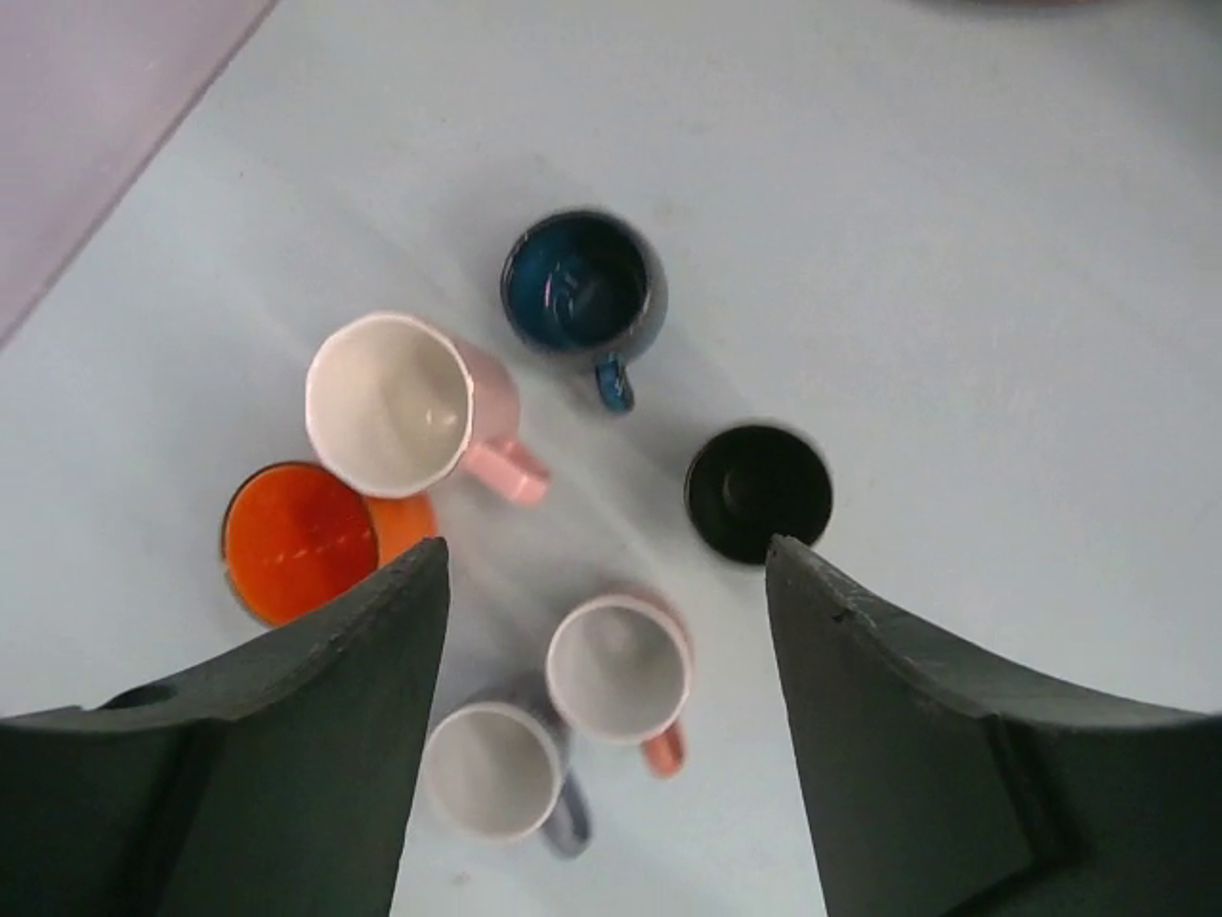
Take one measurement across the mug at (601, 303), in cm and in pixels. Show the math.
Actual size ≈ 8.5 cm
Edges: (519, 237), (650, 343)
Size in pixels = √((650 - 519)² + (343 - 237)²) = 169 px
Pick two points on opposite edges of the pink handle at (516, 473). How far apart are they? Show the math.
Actual size ≈ 4.1 cm
Edges: (472, 443), (545, 492)
Size in pixels = √((545 - 472)² + (492 - 443)²) = 88 px
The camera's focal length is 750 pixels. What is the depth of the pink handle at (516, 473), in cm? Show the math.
Depth = focal length · actual size / size in pixels = 750 · 4.1 / 88 = 34.9 cm
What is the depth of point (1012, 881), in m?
0.064
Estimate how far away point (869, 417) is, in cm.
41.0
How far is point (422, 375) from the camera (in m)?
0.428
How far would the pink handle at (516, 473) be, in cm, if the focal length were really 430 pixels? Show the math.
Depth = focal length · actual size / size in pixels = 430 · 4.1 / 88 = 20.0 cm
